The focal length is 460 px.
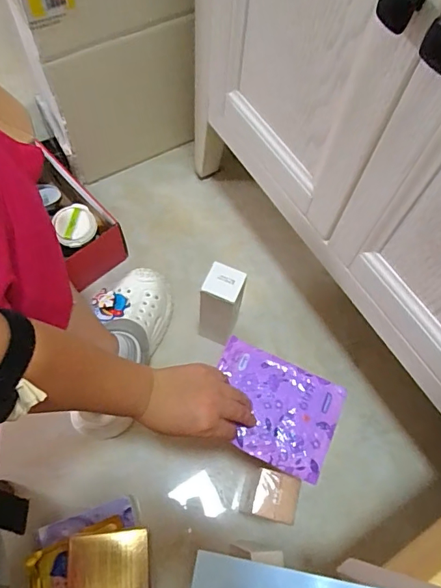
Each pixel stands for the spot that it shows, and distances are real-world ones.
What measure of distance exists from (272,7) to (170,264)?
43.0 centimetres

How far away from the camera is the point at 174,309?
2.506ft

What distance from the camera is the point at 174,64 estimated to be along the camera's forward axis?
29.91 inches

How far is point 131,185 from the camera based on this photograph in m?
0.869

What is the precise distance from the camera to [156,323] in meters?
0.712

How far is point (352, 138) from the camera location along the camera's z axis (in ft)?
1.504

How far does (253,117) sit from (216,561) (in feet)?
1.756

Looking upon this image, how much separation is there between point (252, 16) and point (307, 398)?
0.453 metres

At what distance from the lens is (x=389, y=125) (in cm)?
40.3

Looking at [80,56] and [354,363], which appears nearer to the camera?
[80,56]

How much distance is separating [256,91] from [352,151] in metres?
0.191

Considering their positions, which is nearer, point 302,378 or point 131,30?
point 302,378

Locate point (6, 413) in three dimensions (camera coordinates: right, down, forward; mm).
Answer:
(-155, 87, 331)

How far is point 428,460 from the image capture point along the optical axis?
2.275 feet

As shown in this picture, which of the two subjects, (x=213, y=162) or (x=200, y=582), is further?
(x=213, y=162)

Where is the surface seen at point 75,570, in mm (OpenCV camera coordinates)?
(-169, 322, 531)

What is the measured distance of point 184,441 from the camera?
0.682 metres

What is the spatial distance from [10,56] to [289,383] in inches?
36.44

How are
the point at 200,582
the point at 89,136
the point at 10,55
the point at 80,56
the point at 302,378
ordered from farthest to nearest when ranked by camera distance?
1. the point at 10,55
2. the point at 89,136
3. the point at 80,56
4. the point at 302,378
5. the point at 200,582

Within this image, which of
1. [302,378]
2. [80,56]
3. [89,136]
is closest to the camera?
[302,378]

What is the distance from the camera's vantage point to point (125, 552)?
544 millimetres

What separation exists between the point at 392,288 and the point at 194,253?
0.381 m

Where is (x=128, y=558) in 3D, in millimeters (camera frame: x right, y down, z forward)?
(-109, 314, 542)
